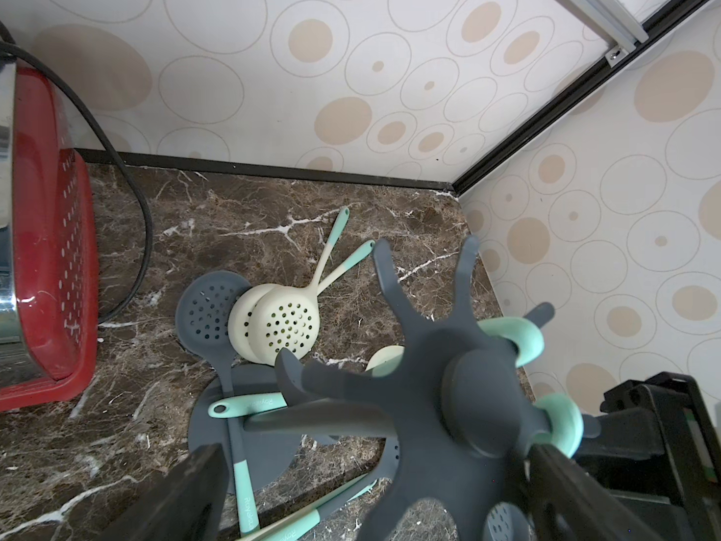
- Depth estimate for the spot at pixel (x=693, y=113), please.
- 0.530 m
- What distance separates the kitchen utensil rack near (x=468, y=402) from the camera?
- 0.095 m
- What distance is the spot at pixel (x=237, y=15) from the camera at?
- 0.380 m
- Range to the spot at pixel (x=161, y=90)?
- 0.434 m
